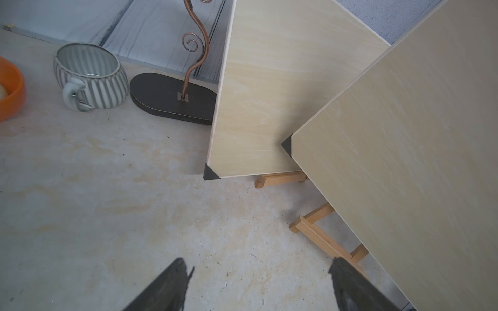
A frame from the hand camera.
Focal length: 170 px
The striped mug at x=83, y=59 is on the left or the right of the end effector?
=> left
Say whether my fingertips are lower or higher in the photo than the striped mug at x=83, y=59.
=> lower
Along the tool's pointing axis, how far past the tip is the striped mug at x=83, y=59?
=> 29.7 cm
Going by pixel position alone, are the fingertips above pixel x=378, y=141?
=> no
